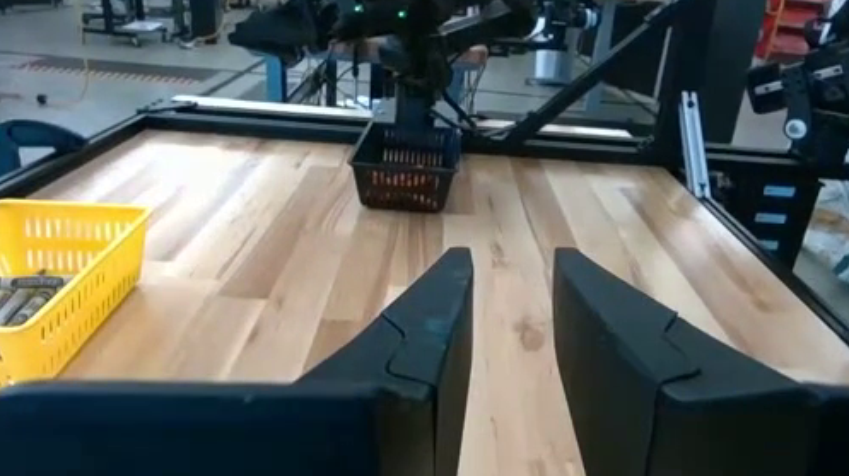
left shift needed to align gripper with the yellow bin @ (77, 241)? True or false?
True

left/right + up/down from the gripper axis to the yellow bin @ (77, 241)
30 cm left and 13 cm down

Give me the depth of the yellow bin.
41 cm

